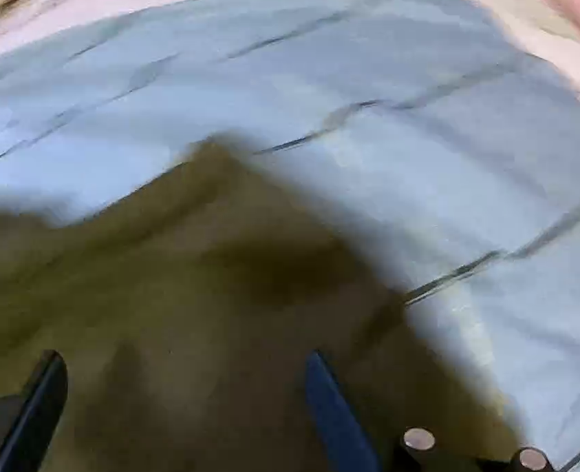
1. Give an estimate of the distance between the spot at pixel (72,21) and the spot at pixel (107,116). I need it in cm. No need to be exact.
29 cm
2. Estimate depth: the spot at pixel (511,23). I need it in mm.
429 mm
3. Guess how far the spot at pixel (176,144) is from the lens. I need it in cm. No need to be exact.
35 cm
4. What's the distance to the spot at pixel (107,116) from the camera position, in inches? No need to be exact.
15 in
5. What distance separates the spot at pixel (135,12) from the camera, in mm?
501 mm
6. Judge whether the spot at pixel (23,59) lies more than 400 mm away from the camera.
yes
